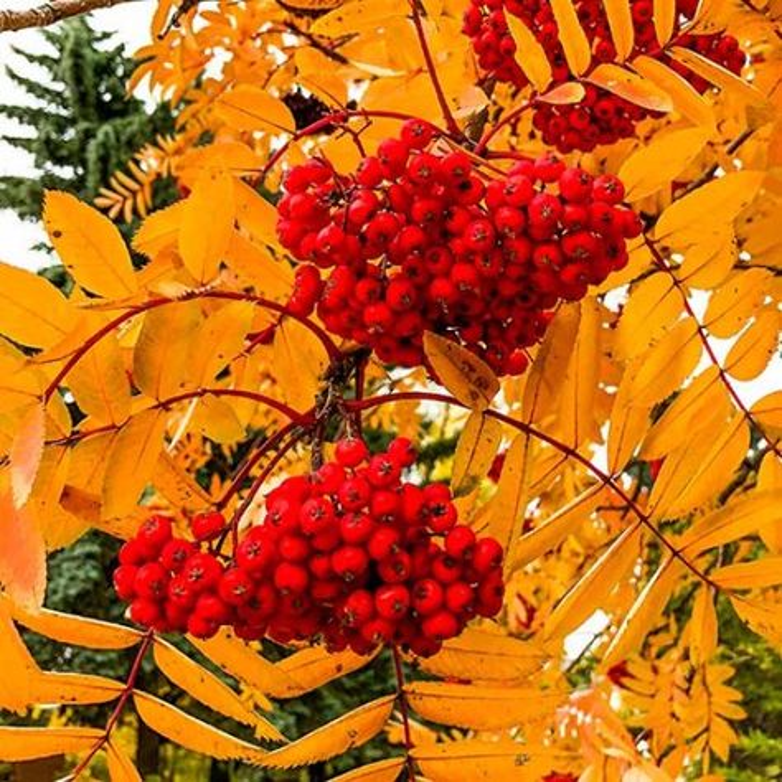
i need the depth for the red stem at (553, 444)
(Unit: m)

0.562 m

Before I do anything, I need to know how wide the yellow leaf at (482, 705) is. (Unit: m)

0.012 m

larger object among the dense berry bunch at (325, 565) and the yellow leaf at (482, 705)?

the dense berry bunch

